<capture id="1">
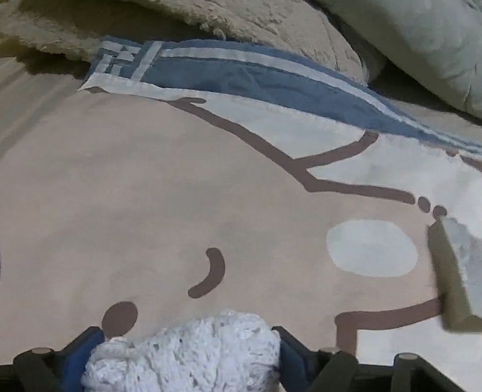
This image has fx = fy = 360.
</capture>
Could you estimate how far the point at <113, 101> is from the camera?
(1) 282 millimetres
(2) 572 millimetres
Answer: 1
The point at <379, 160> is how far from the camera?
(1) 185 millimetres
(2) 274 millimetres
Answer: 2
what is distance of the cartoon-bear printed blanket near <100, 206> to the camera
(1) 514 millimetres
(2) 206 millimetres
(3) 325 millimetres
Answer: 2
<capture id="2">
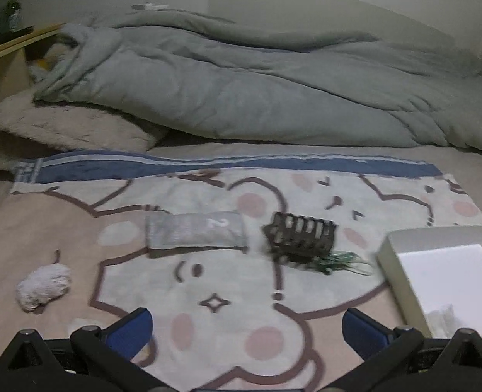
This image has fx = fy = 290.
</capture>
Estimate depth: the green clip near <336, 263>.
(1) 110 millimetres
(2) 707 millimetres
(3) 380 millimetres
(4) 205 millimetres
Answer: 3
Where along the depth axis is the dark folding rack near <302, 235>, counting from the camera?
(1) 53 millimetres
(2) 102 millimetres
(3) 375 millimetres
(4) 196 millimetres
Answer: 3
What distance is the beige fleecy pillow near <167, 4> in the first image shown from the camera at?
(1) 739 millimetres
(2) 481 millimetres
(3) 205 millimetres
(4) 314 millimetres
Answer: 4
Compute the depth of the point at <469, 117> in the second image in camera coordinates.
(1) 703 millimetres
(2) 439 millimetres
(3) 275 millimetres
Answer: 1
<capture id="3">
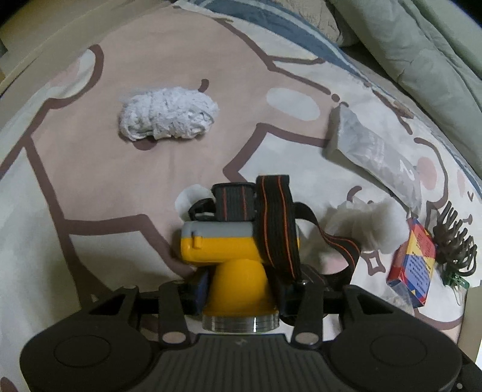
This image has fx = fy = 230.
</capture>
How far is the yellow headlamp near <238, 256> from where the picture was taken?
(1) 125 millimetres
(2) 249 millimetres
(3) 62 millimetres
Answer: 1
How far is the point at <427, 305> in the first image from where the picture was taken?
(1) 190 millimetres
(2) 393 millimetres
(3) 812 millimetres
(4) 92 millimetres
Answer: 1
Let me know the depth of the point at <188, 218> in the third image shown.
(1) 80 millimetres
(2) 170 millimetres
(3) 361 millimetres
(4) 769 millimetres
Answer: 2
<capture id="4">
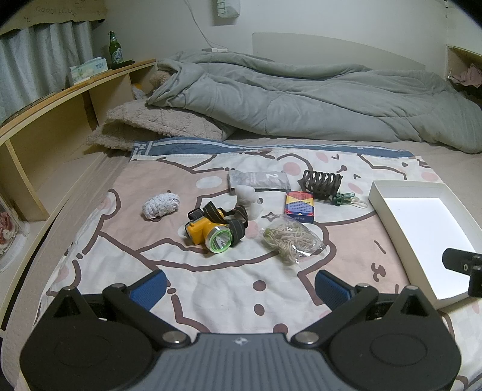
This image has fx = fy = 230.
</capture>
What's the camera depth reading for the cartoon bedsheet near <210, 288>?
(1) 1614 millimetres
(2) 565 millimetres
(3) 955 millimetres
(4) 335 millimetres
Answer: 4
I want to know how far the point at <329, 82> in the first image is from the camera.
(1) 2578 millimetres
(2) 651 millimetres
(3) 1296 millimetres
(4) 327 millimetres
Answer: 4
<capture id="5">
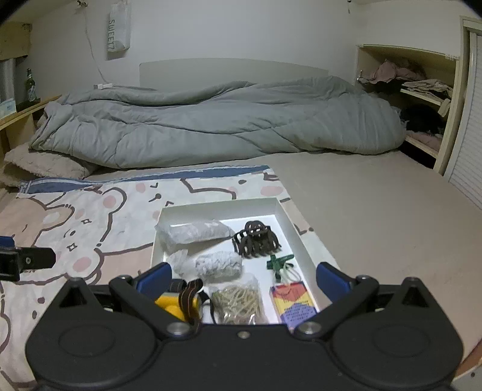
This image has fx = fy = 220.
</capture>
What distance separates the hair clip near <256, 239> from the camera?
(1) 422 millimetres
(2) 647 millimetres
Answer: 1
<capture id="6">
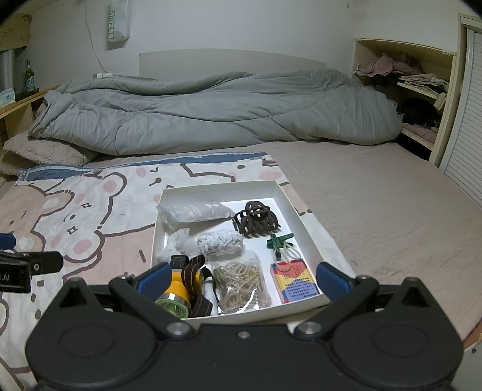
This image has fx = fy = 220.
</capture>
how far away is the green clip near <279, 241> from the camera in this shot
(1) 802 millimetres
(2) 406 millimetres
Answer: 2
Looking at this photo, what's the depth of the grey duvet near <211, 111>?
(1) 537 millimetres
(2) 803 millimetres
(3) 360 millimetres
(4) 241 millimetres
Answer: 2
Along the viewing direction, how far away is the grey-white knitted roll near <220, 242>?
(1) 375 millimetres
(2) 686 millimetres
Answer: 1
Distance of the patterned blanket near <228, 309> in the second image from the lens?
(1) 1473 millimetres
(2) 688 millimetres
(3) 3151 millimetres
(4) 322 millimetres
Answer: 4
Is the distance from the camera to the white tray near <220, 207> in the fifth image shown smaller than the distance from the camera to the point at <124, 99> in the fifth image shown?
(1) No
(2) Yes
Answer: 2
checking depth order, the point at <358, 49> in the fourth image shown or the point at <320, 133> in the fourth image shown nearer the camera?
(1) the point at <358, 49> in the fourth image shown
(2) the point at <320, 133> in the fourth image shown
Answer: 2
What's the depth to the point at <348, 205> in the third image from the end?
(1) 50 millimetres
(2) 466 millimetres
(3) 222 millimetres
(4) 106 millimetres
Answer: 2
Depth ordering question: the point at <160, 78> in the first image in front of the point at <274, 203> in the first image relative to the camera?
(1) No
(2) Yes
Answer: 1
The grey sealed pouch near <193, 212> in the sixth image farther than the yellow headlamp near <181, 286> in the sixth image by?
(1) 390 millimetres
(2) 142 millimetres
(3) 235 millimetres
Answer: 2
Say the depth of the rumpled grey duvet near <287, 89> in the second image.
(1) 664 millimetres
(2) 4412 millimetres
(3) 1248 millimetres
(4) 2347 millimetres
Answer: 1
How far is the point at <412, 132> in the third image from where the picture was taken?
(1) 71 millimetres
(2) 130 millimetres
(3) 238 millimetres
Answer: 3
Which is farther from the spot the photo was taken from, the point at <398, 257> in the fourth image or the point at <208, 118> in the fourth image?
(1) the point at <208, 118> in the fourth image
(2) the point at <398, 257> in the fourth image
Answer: 1
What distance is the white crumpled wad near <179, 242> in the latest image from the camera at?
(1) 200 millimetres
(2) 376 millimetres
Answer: 2
